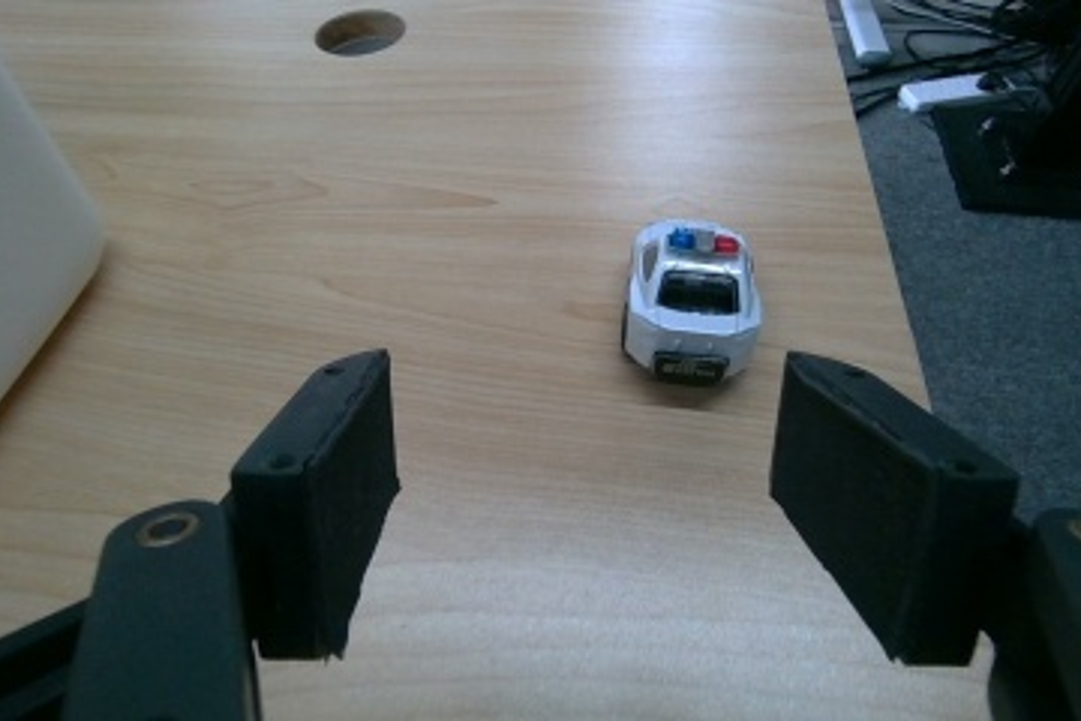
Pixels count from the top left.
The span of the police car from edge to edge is 0.039m.
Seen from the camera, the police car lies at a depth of 0.195m.
